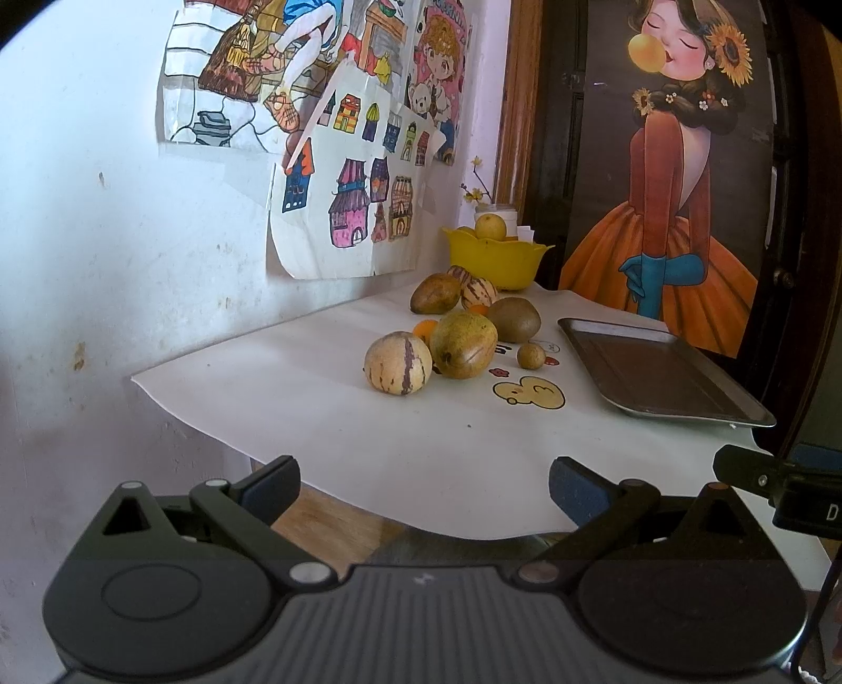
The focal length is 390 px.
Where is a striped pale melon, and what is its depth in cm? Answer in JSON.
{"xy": [397, 364], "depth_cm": 26.3}
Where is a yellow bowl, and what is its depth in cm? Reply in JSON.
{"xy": [495, 258], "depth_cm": 66.1}
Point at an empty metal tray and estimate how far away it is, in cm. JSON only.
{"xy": [659, 374], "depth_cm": 39.4}
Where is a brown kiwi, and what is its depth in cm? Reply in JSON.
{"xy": [514, 320], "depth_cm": 41.7}
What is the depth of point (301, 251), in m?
0.37
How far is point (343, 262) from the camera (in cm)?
45.2
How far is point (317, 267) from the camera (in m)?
0.40
